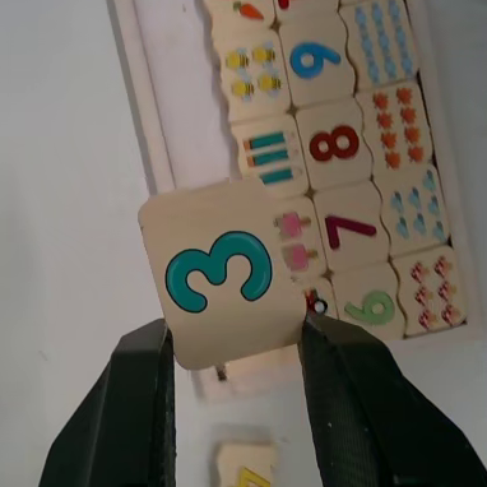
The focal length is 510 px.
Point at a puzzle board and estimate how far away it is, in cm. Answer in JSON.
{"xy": [371, 123], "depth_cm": 21.6}
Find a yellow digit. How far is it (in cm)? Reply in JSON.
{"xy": [253, 486], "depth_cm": 22.9}
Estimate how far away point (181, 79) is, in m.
0.217
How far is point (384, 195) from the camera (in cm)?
21.9
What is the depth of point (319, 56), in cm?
21.3
